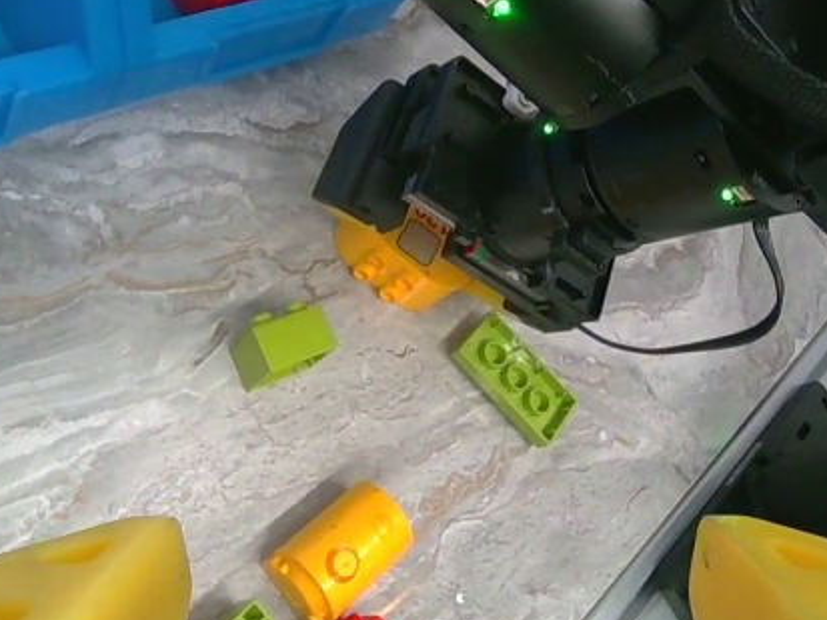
Up or down in the image: which way must the lime green brick at pixel column 495, row 359 move to reach the yellow-orange cylinder?
(A) up
(B) down
(B)
Looking at this shot, are the fingertips on the right side of the lime green brick at pixel column 495, row 359?
(A) No
(B) Yes
(A)
Which way across the photo must the lime green brick at pixel column 495, row 359 be dragged so that it reaches the yellow-orange cylinder? Pick right or left.
(A) left
(B) right
(A)
Does forward motion of 0.09 metres put the gripper's fingertips on the far side of the point level with the yellow-orange cylinder?
(A) Yes
(B) No
(B)
